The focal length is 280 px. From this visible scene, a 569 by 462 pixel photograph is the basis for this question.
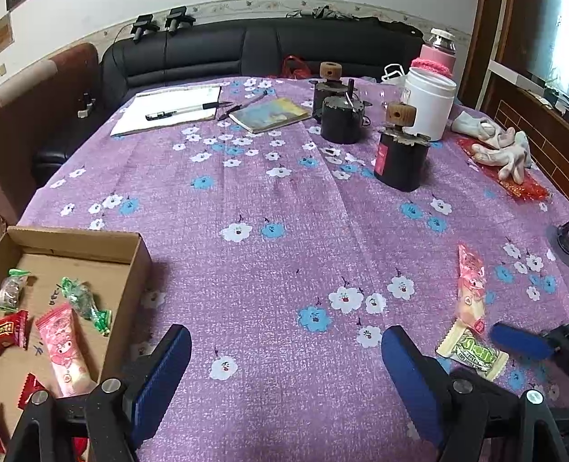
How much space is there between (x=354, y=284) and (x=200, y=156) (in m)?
0.25

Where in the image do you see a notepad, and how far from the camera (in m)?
[168, 108], 0.453 m

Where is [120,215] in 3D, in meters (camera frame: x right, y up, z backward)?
(-0.174, 0.019, -0.261)

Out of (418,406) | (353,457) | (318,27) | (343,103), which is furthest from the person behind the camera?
(318,27)

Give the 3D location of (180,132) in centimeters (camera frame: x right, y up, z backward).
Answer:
(-15.9, 15.3, -39.1)

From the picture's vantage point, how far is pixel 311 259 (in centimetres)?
23.0

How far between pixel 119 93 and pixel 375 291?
1.54 m

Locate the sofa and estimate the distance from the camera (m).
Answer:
[218, 47], 1.108 m

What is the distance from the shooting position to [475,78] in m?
1.12

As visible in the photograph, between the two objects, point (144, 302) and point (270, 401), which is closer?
point (270, 401)

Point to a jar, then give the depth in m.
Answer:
(429, 101), 0.346 m

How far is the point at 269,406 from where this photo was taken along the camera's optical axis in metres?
0.15

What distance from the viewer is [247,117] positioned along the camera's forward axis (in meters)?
0.41

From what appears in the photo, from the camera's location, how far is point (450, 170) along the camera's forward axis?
0.31 meters

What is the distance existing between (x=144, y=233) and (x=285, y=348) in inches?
6.67

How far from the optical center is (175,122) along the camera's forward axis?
1.347 ft

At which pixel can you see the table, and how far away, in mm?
(272,265), 225 mm

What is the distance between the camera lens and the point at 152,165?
1.072 ft

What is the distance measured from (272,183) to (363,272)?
0.14m

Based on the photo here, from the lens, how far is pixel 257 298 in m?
0.20

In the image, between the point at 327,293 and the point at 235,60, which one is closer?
the point at 327,293

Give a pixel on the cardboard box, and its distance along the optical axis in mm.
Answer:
(77,240), 199 mm
